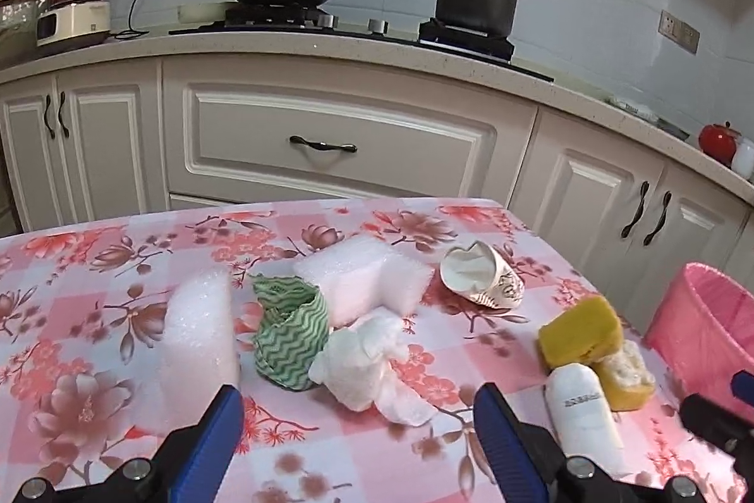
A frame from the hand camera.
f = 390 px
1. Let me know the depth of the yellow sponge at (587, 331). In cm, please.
26.6 centimetres
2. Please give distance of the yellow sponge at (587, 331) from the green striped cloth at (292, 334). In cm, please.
22.1 centimetres
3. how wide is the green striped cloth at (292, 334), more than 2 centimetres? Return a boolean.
true
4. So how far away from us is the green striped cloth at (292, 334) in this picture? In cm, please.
22.1 centimetres
